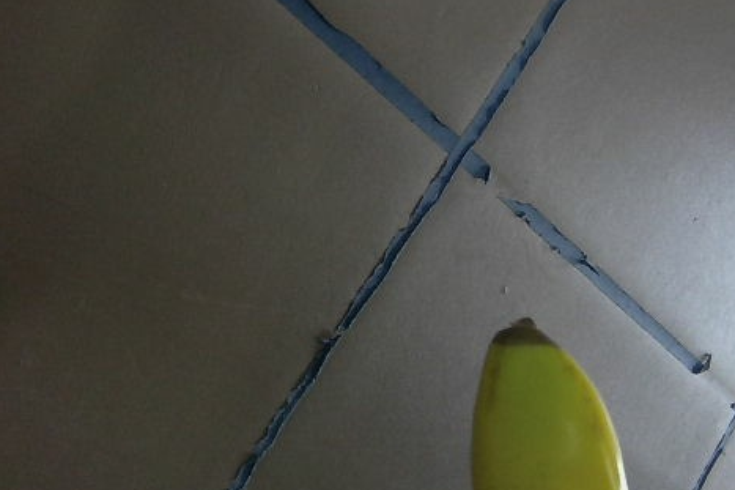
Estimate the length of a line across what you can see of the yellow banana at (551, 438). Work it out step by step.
Physical size ≈ 3.7 cm
Edge pixels: (472, 452), (612, 429)
Apparent size = √((612 − 472)² + (452 − 429)²) = 142 px
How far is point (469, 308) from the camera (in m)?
0.390
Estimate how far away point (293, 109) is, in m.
0.303
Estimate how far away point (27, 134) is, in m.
0.248
